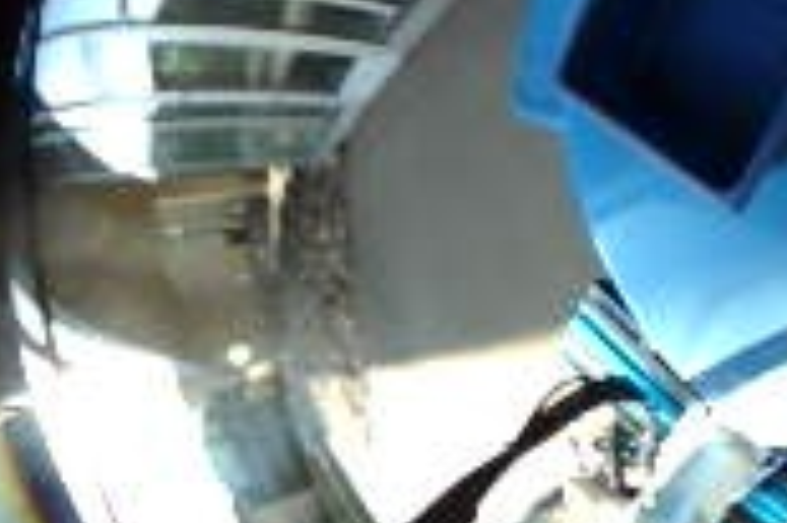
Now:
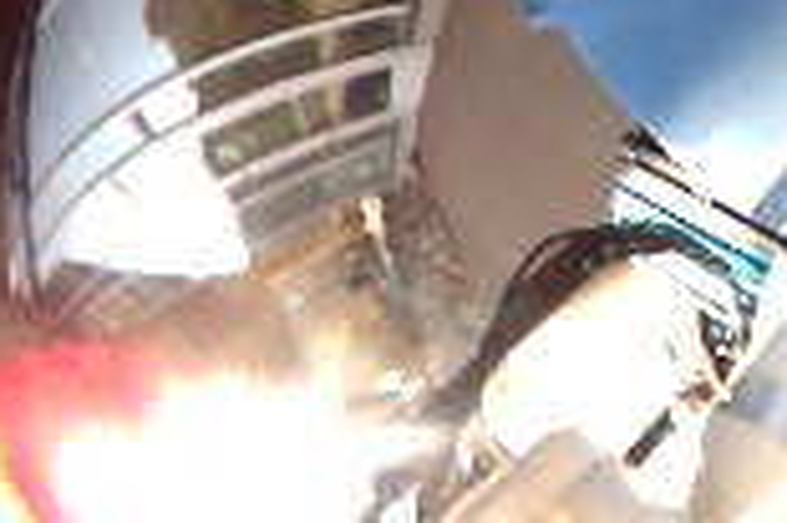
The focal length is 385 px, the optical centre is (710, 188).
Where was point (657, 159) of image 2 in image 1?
[619, 309]
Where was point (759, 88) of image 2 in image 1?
[716, 310]
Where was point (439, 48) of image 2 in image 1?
[408, 58]
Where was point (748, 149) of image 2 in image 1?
[697, 342]
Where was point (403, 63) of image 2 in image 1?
[368, 59]
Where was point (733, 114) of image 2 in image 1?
[693, 317]
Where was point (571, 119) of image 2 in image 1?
[515, 184]
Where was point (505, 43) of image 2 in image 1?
[475, 86]
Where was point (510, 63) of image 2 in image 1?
[473, 107]
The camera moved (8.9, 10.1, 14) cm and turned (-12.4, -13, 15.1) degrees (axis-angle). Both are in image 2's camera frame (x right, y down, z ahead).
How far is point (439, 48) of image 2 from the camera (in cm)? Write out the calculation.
In image 1: (408, 58)
Lens distortion: too large to triangulate
Depth: about 220.3 cm
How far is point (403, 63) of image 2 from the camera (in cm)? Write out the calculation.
In image 1: (368, 59)
Lens distortion: too large to triangulate
Depth: about 213.9 cm
